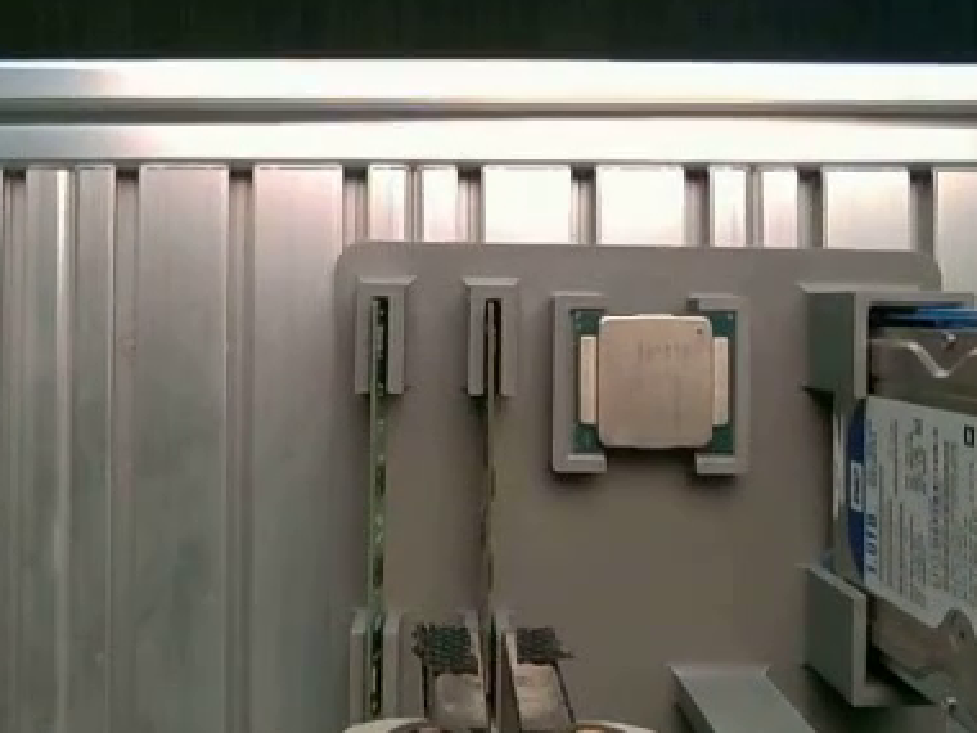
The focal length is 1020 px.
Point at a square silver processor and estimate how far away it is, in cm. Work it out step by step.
Location: (654, 356)
Opposite edges: (655, 315), (655, 448)
Size in the image = 448 - 315 = 133 px
Actual size ≈ 4.3 cm
Distance from the camera = focal length · actual size / size in the image = 1020 · 4.3 / 133 = 33.0 cm
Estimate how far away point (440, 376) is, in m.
0.344
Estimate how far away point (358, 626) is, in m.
0.327
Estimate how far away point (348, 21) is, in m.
1.190
